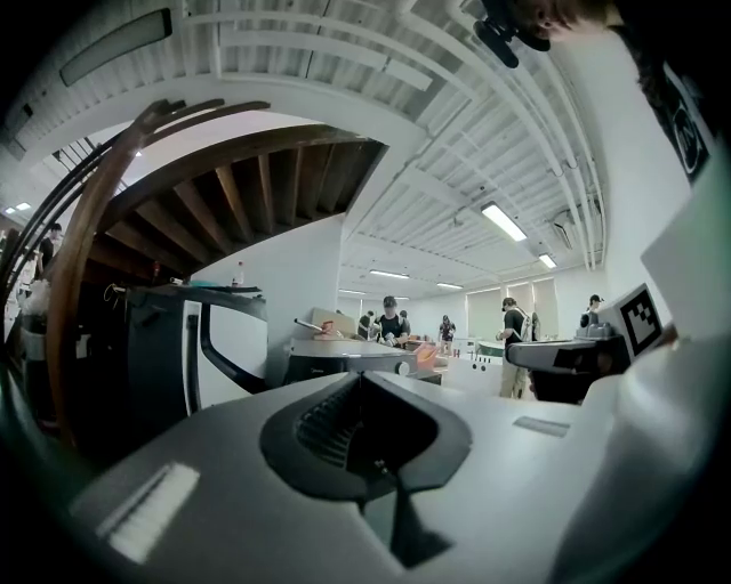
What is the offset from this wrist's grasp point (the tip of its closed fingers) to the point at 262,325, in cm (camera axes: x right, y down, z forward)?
(-49.9, 11.9, 65.7)

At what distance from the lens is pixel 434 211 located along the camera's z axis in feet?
8.144

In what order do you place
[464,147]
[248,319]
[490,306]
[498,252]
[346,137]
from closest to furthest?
[248,319] < [346,137] < [464,147] < [498,252] < [490,306]

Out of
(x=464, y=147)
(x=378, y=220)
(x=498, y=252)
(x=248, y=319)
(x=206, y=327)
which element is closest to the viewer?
(x=206, y=327)

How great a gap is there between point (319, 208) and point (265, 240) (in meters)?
0.815

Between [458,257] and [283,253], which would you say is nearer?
[283,253]

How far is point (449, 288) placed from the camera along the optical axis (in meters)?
5.791

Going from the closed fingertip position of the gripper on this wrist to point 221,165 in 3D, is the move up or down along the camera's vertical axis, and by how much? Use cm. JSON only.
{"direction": "up", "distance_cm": 77.5}

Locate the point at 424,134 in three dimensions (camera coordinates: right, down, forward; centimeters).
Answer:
(48.9, -124.6, 104.6)

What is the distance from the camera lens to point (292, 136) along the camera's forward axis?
2.861 feet

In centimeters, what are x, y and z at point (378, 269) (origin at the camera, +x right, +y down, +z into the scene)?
(47.7, -62.6, 510.6)

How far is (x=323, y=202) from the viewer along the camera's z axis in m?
2.030

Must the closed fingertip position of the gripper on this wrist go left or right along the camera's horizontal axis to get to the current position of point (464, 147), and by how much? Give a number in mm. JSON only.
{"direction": "right", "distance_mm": 969}

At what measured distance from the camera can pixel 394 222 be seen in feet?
9.554

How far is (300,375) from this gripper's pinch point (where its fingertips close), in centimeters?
60.1

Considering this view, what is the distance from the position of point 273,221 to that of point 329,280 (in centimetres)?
100.9

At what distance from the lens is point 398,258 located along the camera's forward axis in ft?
14.083

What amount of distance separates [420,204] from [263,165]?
84.88 inches

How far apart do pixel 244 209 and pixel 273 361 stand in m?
1.676

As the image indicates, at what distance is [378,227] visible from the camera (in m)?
3.074

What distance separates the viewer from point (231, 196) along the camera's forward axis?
1.016m

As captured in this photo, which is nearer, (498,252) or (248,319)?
(248,319)

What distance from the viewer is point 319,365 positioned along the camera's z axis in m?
0.620

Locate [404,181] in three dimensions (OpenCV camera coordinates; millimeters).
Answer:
(447, -1154, 1624)

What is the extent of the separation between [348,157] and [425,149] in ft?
2.231

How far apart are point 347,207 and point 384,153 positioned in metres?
1.080
